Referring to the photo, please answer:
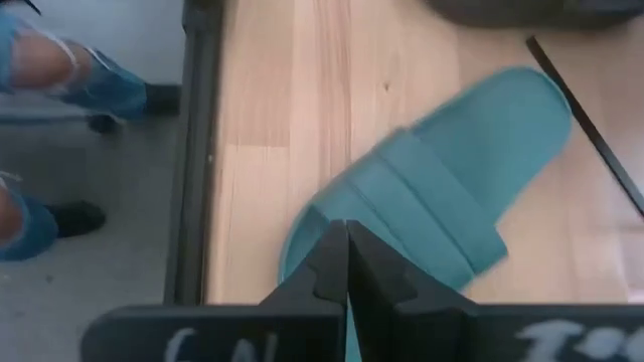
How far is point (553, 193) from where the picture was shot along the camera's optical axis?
0.258 metres

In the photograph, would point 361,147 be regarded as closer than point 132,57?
Yes

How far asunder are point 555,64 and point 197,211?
31.3 centimetres

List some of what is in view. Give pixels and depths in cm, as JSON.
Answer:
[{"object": "teal slide", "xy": [443, 191], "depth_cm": 18.0}]

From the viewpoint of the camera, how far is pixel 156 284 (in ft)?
2.960

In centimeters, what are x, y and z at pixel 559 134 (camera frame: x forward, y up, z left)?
(23.1, 3.2, -17.0)

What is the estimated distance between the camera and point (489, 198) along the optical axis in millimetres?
225

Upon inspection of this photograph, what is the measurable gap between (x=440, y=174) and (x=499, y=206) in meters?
0.074

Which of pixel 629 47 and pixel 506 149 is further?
pixel 629 47

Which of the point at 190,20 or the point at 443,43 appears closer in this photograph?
the point at 190,20

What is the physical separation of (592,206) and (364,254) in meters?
0.274

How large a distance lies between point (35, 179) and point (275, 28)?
0.996m

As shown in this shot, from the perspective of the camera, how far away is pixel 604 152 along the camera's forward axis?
0.270 metres

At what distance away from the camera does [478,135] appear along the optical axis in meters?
0.230

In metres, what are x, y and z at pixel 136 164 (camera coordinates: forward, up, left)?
(0.933, 0.041, 0.534)

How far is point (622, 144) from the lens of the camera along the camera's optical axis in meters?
0.274

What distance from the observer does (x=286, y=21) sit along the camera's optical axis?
249 millimetres

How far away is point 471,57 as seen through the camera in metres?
0.266
